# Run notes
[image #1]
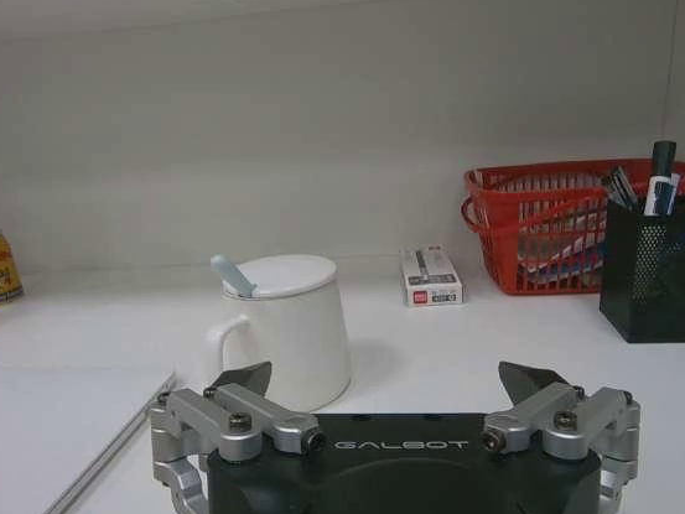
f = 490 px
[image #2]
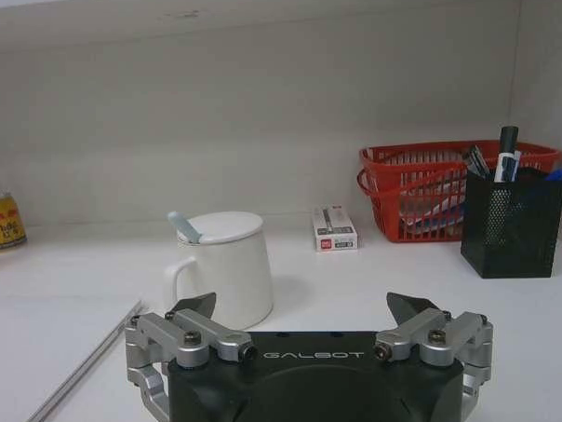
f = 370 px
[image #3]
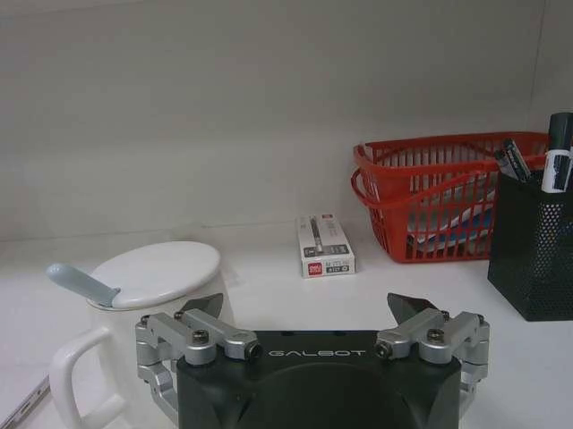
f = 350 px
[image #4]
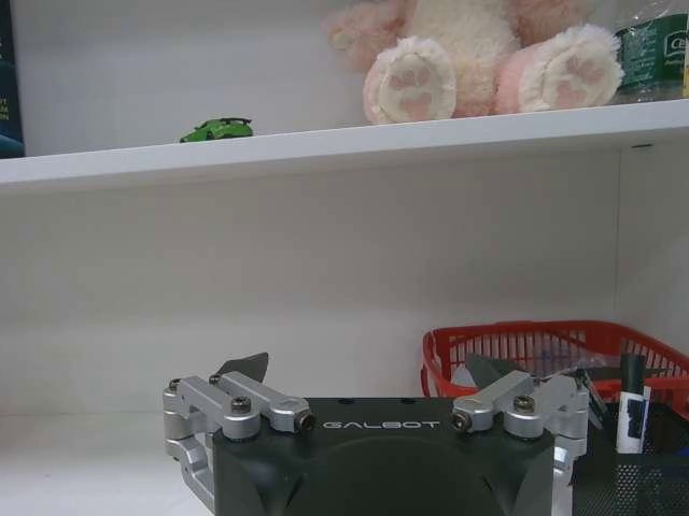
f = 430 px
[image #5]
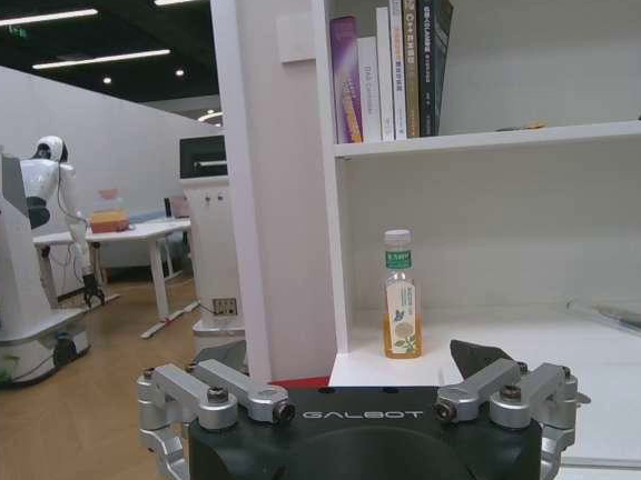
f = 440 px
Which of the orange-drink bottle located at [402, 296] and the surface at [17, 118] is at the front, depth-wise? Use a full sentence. Between the orange-drink bottle located at [402, 296] and the surface at [17, 118], the one that comes first in depth is the orange-drink bottle located at [402, 296].
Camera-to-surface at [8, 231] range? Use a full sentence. The surface at [8, 231] lies at roughly 2.322 m from the camera.
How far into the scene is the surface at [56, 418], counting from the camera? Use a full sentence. The camera sees the surface at [56, 418] at a depth of 2.067 m.
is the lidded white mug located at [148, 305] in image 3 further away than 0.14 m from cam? Yes
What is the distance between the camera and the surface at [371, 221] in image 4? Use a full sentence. Looking through the camera, the surface at [371, 221] in image 4 is about 0.545 m away.
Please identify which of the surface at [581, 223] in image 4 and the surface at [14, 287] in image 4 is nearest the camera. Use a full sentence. Of the surface at [14, 287] in image 4 and the surface at [581, 223] in image 4, the one nearer the lens is the surface at [581, 223] in image 4.
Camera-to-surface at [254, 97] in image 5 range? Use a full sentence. The scene depth at the surface at [254, 97] in image 5 is 0.931 m.
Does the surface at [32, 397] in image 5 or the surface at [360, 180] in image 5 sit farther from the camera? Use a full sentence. Of the surface at [32, 397] in image 5 and the surface at [360, 180] in image 5, the more distant from the viewpoint is the surface at [32, 397] in image 5.
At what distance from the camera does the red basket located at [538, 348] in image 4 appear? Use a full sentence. The red basket located at [538, 348] in image 4 lies at roughly 0.549 m from the camera.
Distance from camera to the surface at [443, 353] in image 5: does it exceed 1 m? No
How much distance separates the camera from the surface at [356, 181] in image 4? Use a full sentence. The z-distance from the camera to the surface at [356, 181] in image 4 is 0.538 m.
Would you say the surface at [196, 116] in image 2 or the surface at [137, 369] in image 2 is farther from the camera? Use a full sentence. For the surface at [196, 116] in image 2 versus the surface at [137, 369] in image 2, the deeper object is the surface at [196, 116] in image 2.
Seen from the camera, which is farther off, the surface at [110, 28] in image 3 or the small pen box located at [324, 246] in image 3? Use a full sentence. Out of the surface at [110, 28] in image 3 and the small pen box located at [324, 246] in image 3, the one further from the camera is the surface at [110, 28] in image 3.
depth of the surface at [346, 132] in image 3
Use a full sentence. The range from the camera to the surface at [346, 132] in image 3 is 0.507 m.
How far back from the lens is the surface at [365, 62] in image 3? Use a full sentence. The surface at [365, 62] in image 3 has a depth from the camera of 0.472 m.
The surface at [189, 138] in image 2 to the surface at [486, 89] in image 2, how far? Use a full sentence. The vector from the surface at [189, 138] in image 2 to the surface at [486, 89] in image 2 has a length of 0.510 m.
